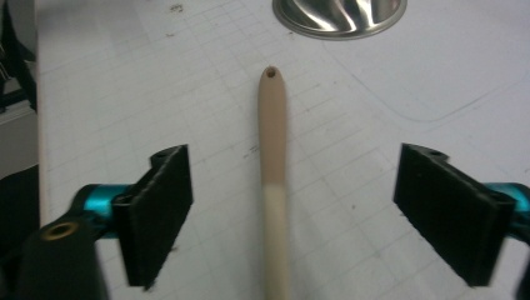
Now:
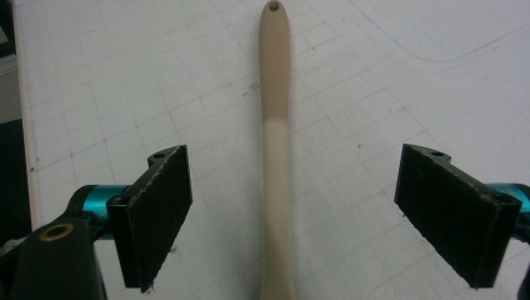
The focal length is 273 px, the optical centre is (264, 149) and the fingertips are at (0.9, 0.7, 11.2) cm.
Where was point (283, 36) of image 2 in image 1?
[279, 101]
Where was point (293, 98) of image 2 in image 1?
[290, 157]
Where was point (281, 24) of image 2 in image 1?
[278, 89]
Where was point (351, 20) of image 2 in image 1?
[343, 82]
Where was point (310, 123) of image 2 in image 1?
[306, 184]
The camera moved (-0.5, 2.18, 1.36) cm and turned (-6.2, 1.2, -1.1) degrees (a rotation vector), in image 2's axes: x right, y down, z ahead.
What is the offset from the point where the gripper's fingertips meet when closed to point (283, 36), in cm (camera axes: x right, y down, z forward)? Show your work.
In image 1: (279, 101)
Lens distortion: small
With the camera's turn undone = (279, 101) rotated by (6.2, -1.2, 1.1) degrees = (275, 70)
Shift in y = 70 - 36 = 34 px
Pixels from centre = 70 - 149 = -79 px
Depth = (focal length · move down - pixels from centre · move ahead) / shift = (273 · 2.18 - (-79) · 1.36) / 34 = (595.14 - (-107.44)) / 34 = 702.58 / 34 = 20.7 cm
Right of the camera = (x - centre x) · depth / focal length = (283 - 264) · 20.7 / 273 = 1.4 cm
Down from the camera = (y - centre y) · depth / focal length = (36 - 149) · 20.7 / 273 = -8.6 cm
From the fingertips = (right, down, depth) - fingertips = (1.4, -8.6, 20.7) - (0.9, 0.7, 11.2) = (0.5, -9.3, 9.5) cm
Would closing now pinch that exact spot? no
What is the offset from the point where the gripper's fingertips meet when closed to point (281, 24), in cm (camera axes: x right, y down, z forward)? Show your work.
In image 1: (278, 89)
Lens distortion: small
With the camera's turn undone = (278, 89) rotated by (6.2, -1.2, 1.1) degrees = (274, 57)
Shift in y = 57 - 24 = 33 px
Pixels from centre = 57 - 149 = -92 px
Depth = (focal length · move down - pixels from centre · move ahead) / shift = (273 · 2.18 - (-92) · 1.36) / 33 = (595.14 - (-125.12)) / 33 = 720.26 / 33 = 21.8 cm
Right of the camera = (x - centre x) · depth / focal length = (281 - 264) · 21.8 / 273 = 1.4 cm
Down from the camera = (y - centre y) · depth / focal length = (24 - 149) · 21.8 / 273 = -10.0 cm
From the fingertips = (right, down, depth) - fingertips = (1.4, -10.0, 21.8) - (0.9, 0.7, 11.2) = (0.5, -10.7, 10.6) cm
Would closing now pinch that exact spot? no
